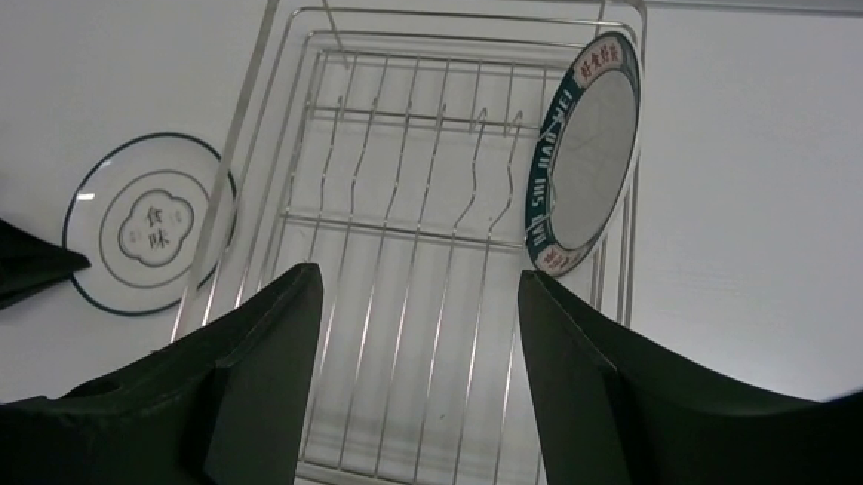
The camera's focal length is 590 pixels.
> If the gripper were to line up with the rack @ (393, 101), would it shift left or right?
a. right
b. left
b
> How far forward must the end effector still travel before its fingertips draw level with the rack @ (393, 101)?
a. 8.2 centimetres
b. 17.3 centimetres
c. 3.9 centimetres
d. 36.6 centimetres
d
